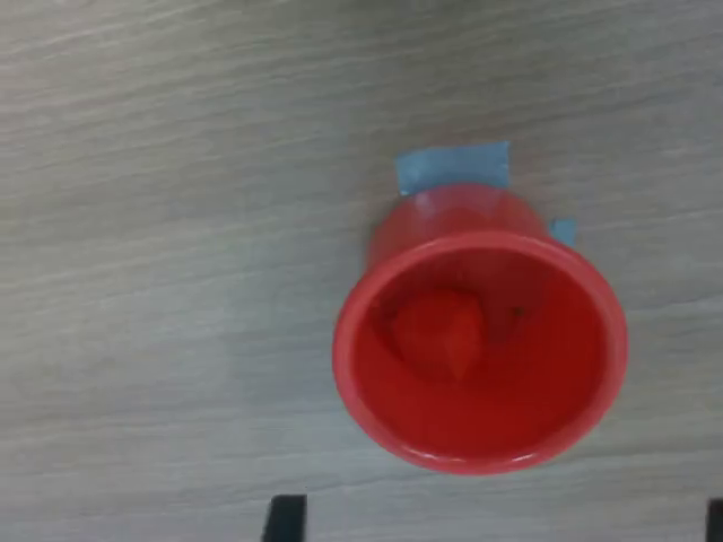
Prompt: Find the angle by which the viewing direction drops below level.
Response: 64 deg

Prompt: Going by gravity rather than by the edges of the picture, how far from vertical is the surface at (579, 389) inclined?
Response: 10 deg

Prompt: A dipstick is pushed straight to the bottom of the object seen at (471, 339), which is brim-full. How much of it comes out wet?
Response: 6.5 centimeters

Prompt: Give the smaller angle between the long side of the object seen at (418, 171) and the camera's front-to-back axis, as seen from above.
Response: 79 deg

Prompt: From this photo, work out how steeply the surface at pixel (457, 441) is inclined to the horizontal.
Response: 86 deg

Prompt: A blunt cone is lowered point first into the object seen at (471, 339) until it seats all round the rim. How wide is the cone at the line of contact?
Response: 8.5 centimeters

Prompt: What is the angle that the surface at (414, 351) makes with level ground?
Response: 23 deg

